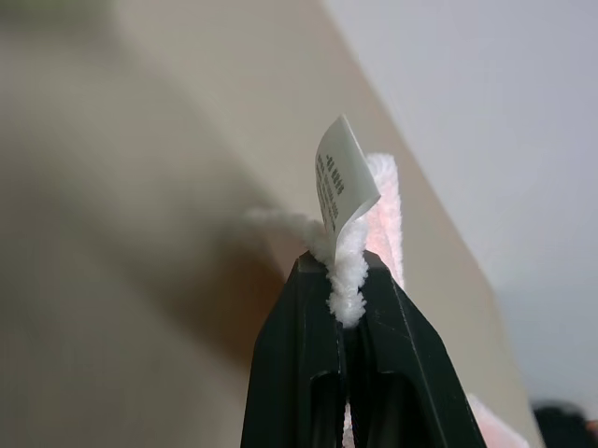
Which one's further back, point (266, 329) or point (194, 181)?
point (194, 181)
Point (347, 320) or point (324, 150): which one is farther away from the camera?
point (324, 150)
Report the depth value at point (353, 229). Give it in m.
0.078 m
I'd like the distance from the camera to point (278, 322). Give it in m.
0.065 m
